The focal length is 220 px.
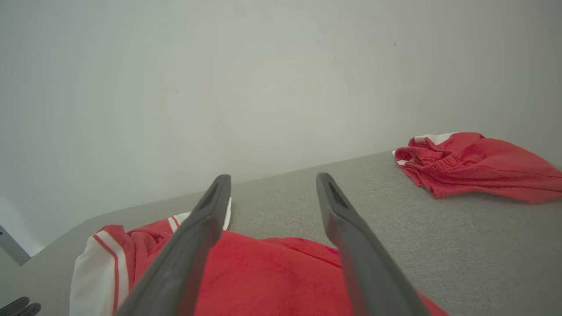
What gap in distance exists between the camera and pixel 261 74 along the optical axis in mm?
559

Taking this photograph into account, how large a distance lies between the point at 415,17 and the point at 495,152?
37.3 centimetres

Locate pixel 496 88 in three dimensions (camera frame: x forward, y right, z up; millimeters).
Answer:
(516, 547, 213)

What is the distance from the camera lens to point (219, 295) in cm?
19.6

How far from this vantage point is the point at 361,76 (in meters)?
0.540

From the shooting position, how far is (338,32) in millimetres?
508

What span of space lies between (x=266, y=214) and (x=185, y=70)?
1.553 ft

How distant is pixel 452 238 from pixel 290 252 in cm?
17.4

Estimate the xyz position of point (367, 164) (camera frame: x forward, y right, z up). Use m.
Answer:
(0.416, 0.169, 0.016)

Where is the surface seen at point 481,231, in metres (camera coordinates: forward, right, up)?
(0.220, 0.215, -0.063)

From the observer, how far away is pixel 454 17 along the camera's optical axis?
1.552 ft

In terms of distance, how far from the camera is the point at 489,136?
0.561 m

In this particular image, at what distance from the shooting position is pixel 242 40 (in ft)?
1.746

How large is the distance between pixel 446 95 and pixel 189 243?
688mm

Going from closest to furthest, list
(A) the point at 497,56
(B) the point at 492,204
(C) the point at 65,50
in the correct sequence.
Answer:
(B) the point at 492,204, (A) the point at 497,56, (C) the point at 65,50

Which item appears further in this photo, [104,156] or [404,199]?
[104,156]

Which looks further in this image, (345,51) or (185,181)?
(185,181)

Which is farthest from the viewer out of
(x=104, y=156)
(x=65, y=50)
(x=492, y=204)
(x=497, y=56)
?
(x=104, y=156)

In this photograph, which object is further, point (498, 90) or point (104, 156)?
point (104, 156)

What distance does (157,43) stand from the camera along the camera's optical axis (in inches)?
21.66

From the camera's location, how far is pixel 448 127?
22.24 inches

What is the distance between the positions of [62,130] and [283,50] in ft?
2.506

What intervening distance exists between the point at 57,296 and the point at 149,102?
505 millimetres
